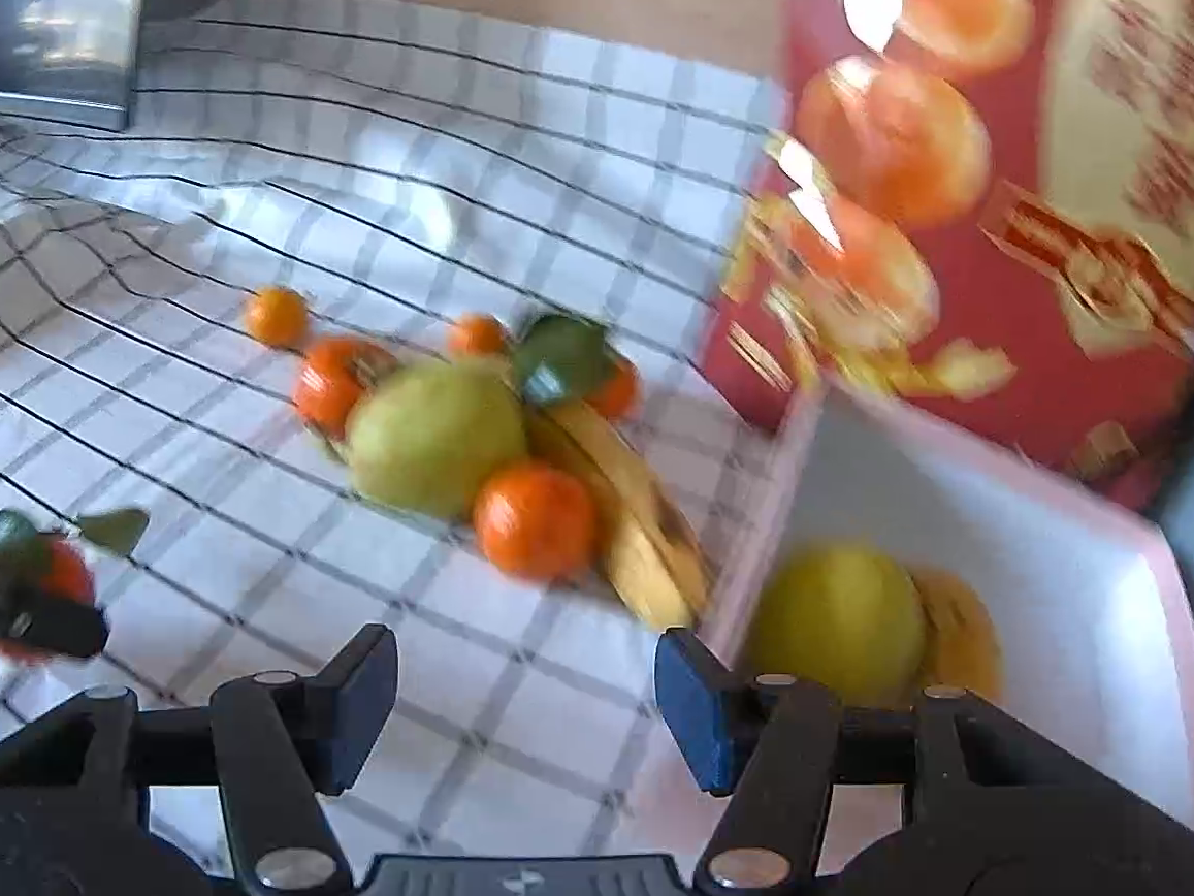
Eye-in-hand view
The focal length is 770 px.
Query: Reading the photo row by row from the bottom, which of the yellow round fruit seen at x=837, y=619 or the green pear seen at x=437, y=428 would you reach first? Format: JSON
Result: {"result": "the yellow round fruit"}
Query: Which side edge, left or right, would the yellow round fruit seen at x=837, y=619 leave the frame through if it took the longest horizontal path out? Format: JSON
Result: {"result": "left"}
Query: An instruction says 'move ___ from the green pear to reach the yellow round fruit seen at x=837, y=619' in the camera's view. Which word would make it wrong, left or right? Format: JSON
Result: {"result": "left"}
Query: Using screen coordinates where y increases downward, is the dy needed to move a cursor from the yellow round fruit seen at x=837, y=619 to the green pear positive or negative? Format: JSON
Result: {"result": "negative"}
